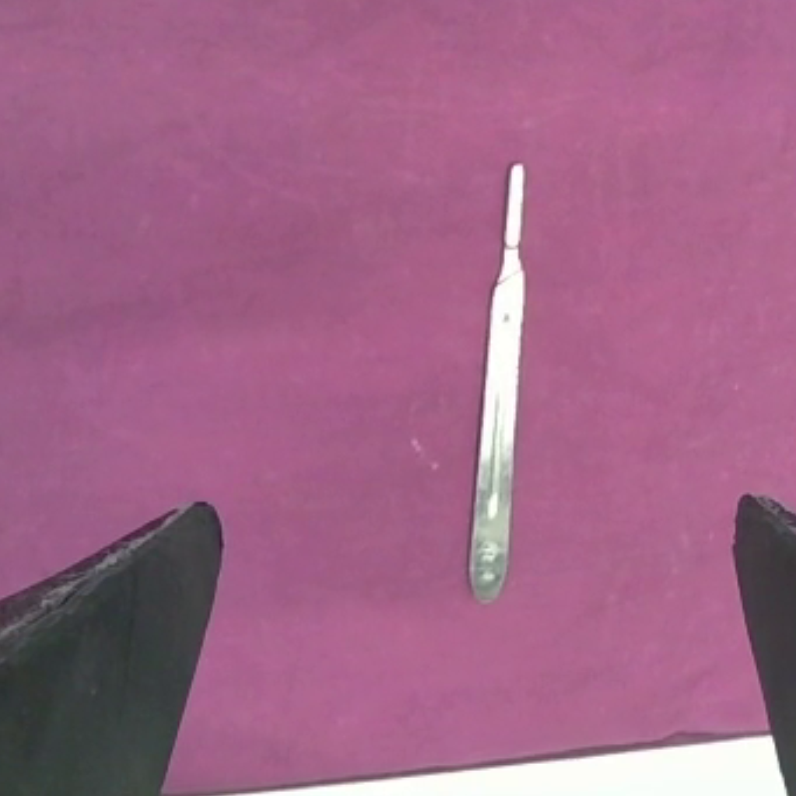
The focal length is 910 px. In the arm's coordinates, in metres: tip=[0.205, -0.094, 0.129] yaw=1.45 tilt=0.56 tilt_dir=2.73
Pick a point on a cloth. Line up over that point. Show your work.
Cloth: at (194, 71)
Going straight down, the gripper lands at: (421, 323)
Offset right in the image ≈ -0.055 m
Offset up in the image ≈ 0.068 m
Image right, in the arm's axes = (cos(yaw), sin(yaw)) = (cos(1.45), sin(1.45)) = (0.121, 0.993)
Image up, in the arm's axes = (-sin(yaw), cos(yaw)) = (-0.993, 0.121)
Move = offset right × image right + offset up × image up = -0.055 × (0.121, 0.993) + 0.068 × (-0.993, 0.121) = (-0.074, -0.046) m
Goal = tip + move = (0.205, -0.094) + (-0.074, -0.046) = (0.131, -0.140) m
Distance to move = √((-0.074)² + (-0.046)²) = 0.087 m
Lined up to begin with (within 0.02 m)? 0.087 ≥ 0.02, so no
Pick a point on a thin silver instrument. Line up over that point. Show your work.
Thin silver instrument: at (505, 323)
Going straight down, the gripper lands at: (421, 323)
Offset right in the image ≈ 0.023 m
Offset up in the image ≈ -0.001 m
Image right, in the arm's axes = (cos(yaw), sin(yaw)) = (cos(1.45), sin(1.45)) = (0.121, 0.993)
Image up, in the arm's axes = (-sin(yaw), cos(yaw)) = (-0.993, 0.121)
Move = offset right × image right + offset up × image up = 0.023 × (0.121, 0.993) + (-0.001) × (-0.993, 0.121) = (0.004, 0.023) m
Goal = tip + move = (0.205, -0.094) + (0.004, 0.023) = (0.209, -0.071) m
Distance to move = √(0.004² + 0.023²) = 0.023 m
Lined up to begin with (within 0.02 m)? 0.023 ≥ 0.02, so no
